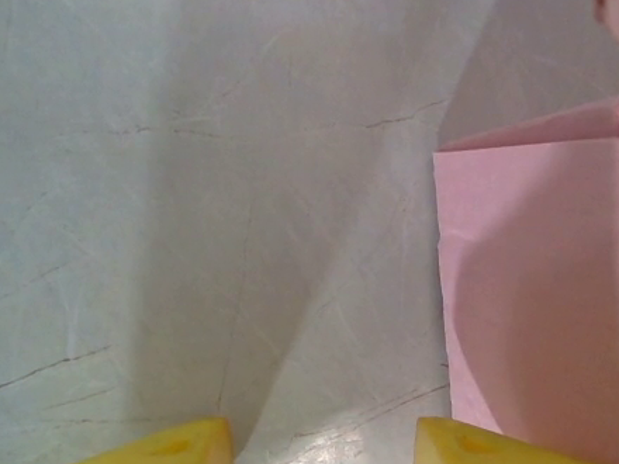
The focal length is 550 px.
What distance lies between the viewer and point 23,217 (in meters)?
0.079

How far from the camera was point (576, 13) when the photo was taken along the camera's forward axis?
0.109m

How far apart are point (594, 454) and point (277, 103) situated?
71mm

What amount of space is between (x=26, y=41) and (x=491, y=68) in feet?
0.258

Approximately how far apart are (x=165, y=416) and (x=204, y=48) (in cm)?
5.9

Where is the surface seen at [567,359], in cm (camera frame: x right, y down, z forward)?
(3.8, 1.9, 7.9)

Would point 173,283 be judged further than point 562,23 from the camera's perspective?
No

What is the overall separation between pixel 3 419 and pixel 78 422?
0.034 ft

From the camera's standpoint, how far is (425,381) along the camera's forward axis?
10.7cm

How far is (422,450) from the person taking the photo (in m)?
0.085

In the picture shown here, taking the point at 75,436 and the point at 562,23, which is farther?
the point at 562,23

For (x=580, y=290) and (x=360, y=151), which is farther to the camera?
(x=360, y=151)

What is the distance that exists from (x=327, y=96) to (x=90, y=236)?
44mm

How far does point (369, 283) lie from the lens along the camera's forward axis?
10.0 cm

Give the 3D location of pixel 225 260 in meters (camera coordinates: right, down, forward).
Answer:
(-0.014, 0.005, 0.090)

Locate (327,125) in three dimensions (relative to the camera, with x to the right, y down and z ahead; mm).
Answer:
(3, -18, 94)

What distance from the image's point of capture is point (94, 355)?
0.085 meters

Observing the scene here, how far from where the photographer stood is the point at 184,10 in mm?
83

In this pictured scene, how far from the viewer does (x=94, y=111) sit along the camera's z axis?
8.1 cm

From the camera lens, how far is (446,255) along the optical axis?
10.1 centimetres

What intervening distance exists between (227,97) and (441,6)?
1.68 inches
